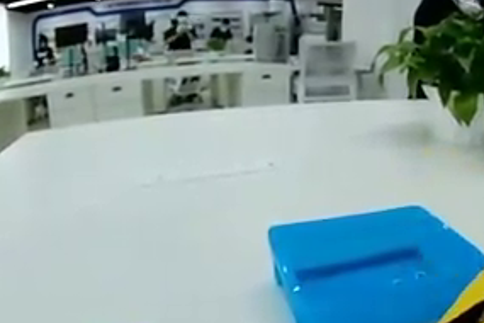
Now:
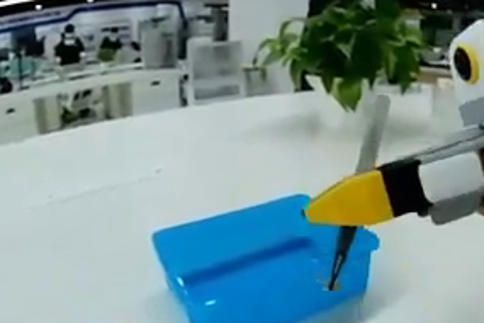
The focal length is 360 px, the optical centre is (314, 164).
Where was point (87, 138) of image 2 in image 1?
[195, 124]
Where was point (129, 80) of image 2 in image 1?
[239, 71]
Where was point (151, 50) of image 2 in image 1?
[263, 43]
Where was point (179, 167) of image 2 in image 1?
[291, 163]
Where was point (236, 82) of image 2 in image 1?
[347, 83]
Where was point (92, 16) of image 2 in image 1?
[203, 5]
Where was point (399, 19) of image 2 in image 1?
out of view
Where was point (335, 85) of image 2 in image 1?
[451, 98]
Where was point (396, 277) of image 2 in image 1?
out of view
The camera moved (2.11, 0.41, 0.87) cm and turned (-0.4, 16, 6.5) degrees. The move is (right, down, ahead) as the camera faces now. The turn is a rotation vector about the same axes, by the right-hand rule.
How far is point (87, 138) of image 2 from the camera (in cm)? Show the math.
In image 1: (195, 124)
Lens distortion: too large to triangulate
Depth ≈ 79.6 cm
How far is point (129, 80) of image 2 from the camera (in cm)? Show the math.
In image 1: (239, 71)
Lens distortion: too large to triangulate
Depth ≈ 247.7 cm
